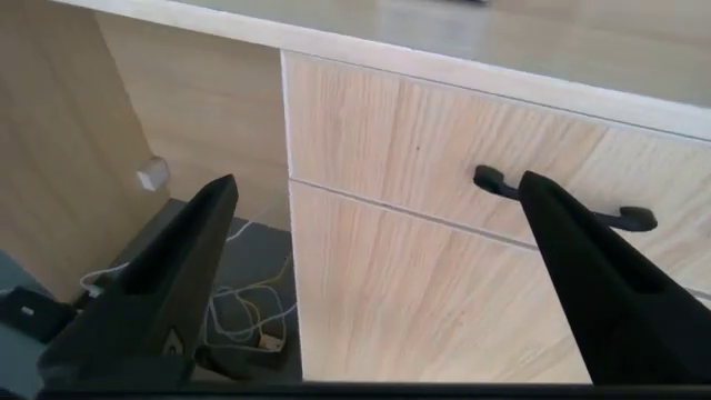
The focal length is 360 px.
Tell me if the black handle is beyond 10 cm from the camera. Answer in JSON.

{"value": true}

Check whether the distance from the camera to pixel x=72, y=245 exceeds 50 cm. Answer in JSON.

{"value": true}

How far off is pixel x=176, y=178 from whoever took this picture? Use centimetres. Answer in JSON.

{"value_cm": 121.7}

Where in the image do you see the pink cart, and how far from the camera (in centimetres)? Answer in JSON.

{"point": null, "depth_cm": null}

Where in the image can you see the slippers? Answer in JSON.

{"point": null}

